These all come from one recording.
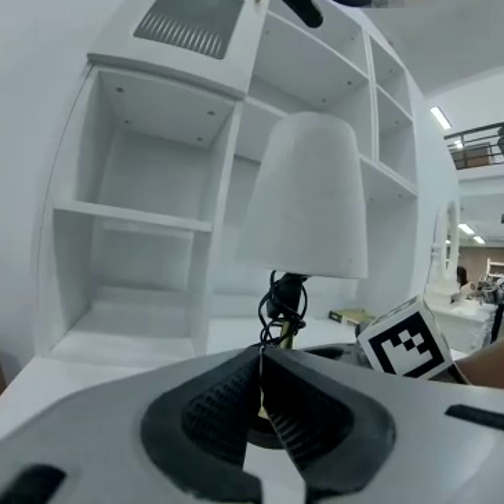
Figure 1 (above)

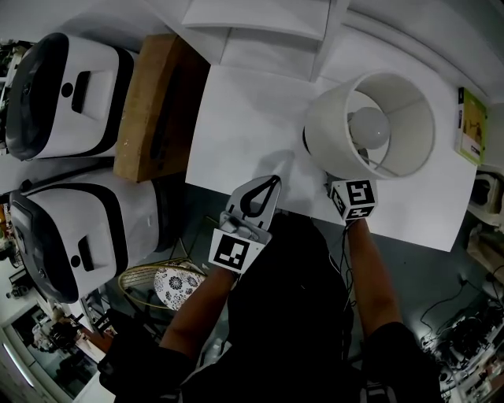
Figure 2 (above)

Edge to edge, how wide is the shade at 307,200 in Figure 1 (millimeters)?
111
